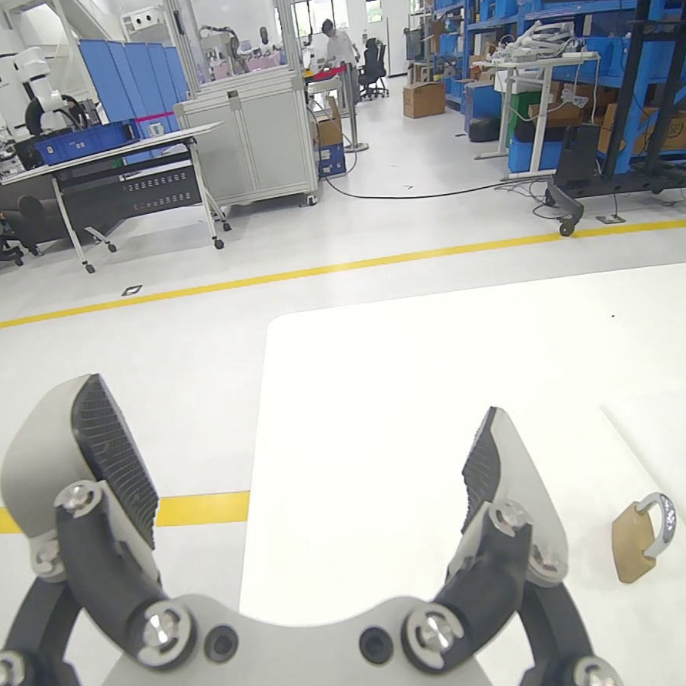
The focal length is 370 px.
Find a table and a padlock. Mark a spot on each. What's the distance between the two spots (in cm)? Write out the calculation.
Table: pixel (403, 370), depth ≈ 41.2 cm
Padlock: pixel (643, 542), depth ≈ 22.3 cm
Offset across the image ≈ 16.1 cm
Depth offset = 41.2 − 22.3 = 18.9 cm
Straight-line distance = √(offset across the image² + depth offset²) = √(16.1² + 18.9²) = 24.8 cm
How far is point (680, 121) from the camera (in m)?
2.022
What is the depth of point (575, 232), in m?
1.932
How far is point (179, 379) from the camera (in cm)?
166.0
